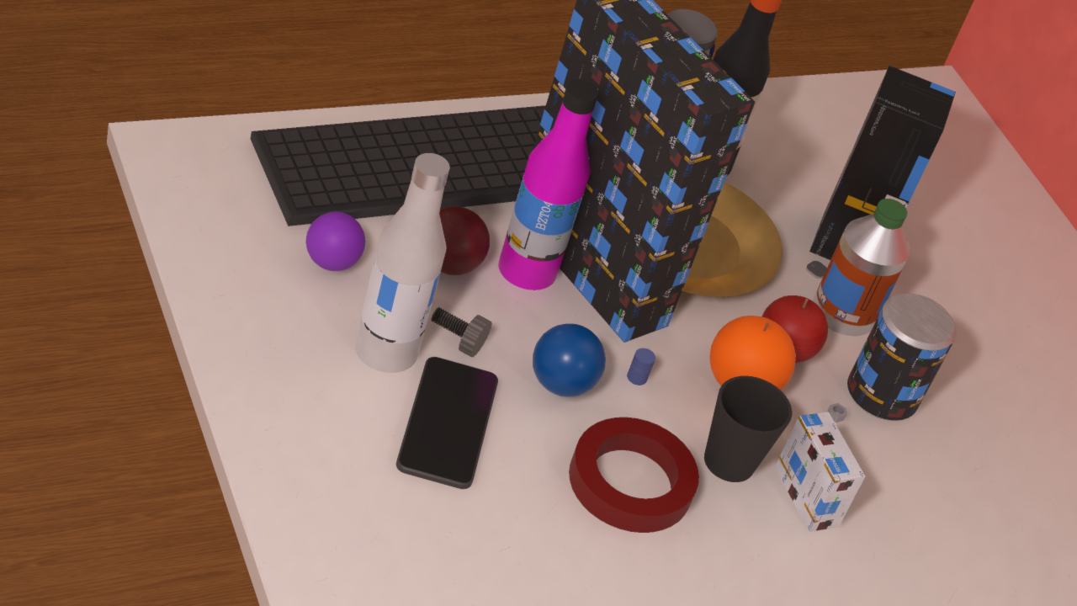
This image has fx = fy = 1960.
Prompt: is the bottle seen at (864,269) closer than 0.8 m to the camera
Answer yes or no.
Response: no

Prompt: Tell me how far into the scene the can seen at (901,357) sits, measured from the camera. I need it in metres.
Response: The can seen at (901,357) sits about 1.85 m away.

Prompt: How distant is pixel (450,200) from the ball seen at (569,360)? I need it in metres.
Response: It's about 0.27 m.

Prompt: Please give distance of the bottle seen at (864,269) from the can seen at (901,357). I need it in metres.
Response: Estimated: 0.12 m.

Prompt: Who is nearer to the camera, pixel (916,11) or the ball seen at (569,360)?
Response: The ball seen at (569,360), it seems.

